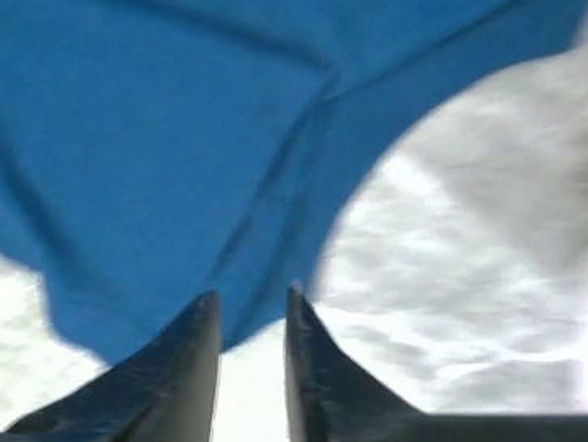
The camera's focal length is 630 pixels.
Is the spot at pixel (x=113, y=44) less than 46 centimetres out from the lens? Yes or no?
Yes.
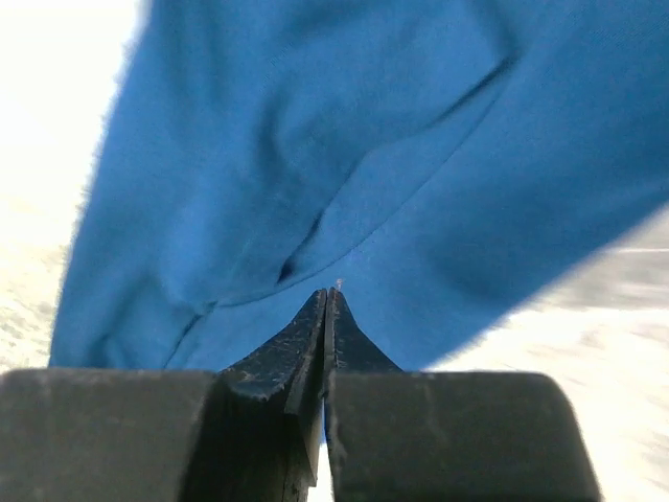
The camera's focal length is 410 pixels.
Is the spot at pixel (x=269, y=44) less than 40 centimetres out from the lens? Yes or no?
Yes.
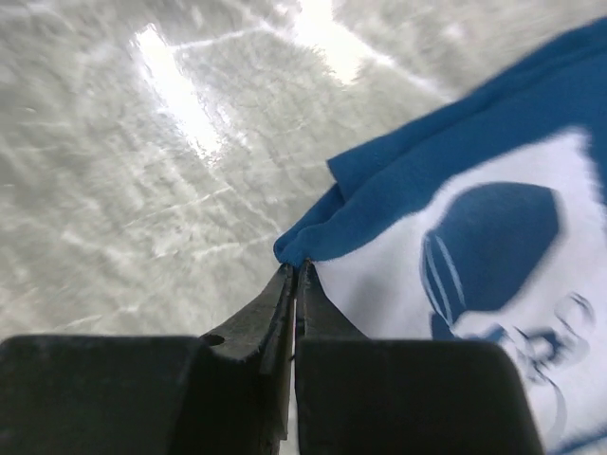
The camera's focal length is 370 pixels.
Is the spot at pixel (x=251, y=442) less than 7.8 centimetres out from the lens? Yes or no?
Yes.
